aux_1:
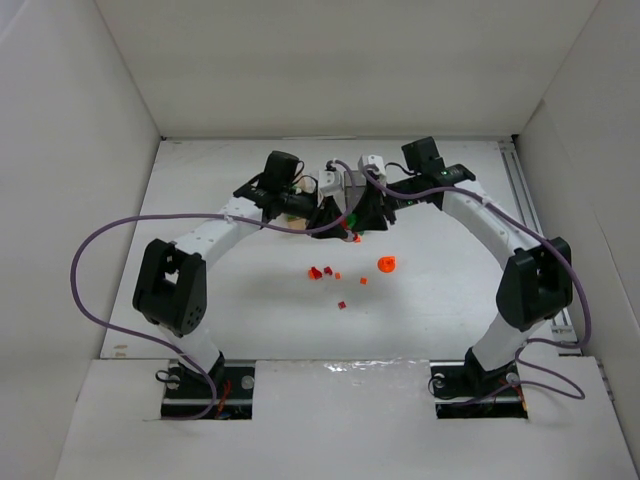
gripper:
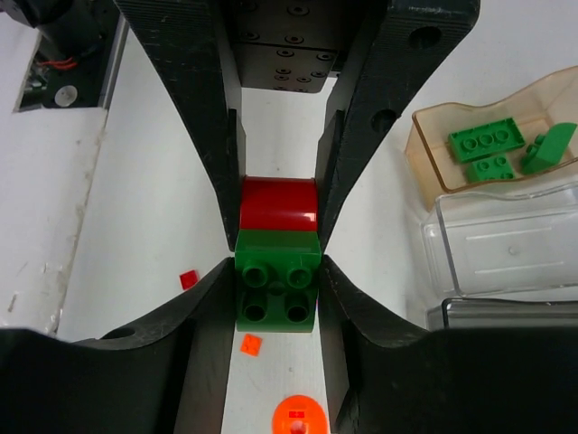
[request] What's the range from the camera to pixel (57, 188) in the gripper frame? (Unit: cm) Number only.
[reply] 40.6
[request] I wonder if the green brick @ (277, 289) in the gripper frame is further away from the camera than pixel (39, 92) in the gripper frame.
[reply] Nope.
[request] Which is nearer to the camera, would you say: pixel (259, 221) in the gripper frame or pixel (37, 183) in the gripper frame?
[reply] pixel (259, 221) in the gripper frame
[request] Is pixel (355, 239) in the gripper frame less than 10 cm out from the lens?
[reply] Nope.
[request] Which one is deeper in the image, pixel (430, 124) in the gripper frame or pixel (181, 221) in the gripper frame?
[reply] pixel (181, 221) in the gripper frame
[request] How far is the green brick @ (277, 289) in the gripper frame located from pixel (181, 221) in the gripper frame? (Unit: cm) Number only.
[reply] 26.5
